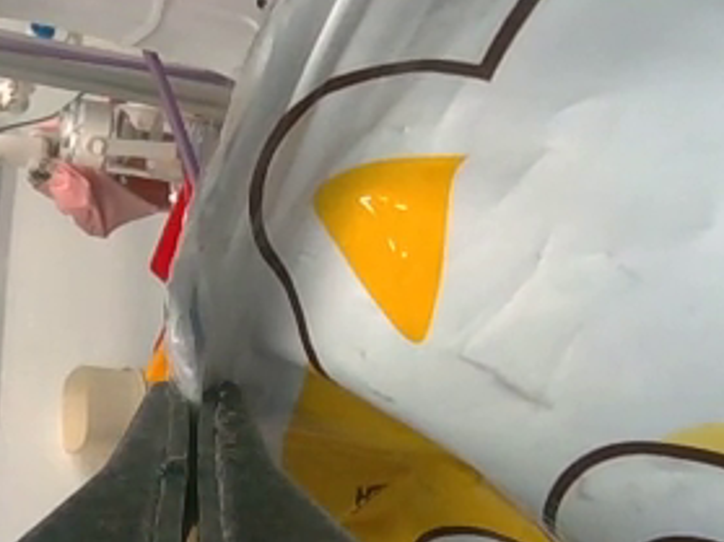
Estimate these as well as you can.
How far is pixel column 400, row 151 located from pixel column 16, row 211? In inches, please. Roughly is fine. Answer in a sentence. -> The segment joining pixel column 400, row 151 and pixel column 16, row 211 has a length of 117 inches.
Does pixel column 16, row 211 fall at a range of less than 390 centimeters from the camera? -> yes
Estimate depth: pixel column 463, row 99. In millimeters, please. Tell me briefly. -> The depth of pixel column 463, row 99 is 97 millimeters.
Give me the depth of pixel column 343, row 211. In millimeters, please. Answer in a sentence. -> Pixel column 343, row 211 has a depth from the camera of 99 millimeters.
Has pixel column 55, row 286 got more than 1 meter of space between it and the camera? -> yes
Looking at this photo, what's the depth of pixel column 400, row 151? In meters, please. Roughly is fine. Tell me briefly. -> Pixel column 400, row 151 sits 0.10 meters from the camera.
